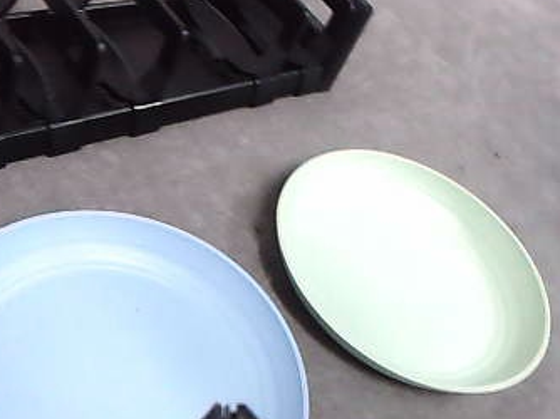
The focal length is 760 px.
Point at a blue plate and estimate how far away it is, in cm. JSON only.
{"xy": [101, 361], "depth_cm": 39.8}
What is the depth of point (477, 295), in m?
0.539
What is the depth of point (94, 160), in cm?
49.1
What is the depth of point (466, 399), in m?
0.478
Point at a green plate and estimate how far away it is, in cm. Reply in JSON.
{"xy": [409, 265], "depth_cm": 53.4}
